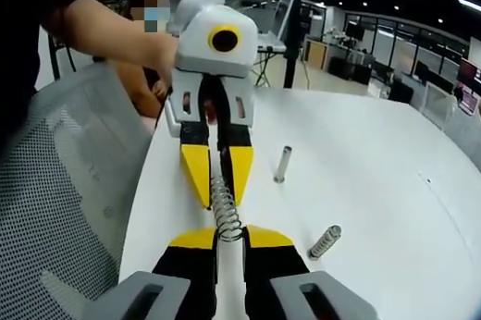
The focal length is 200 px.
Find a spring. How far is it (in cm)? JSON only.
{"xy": [229, 229], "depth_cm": 12.0}
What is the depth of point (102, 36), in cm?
22.7
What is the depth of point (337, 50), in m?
4.057
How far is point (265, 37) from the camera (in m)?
0.607
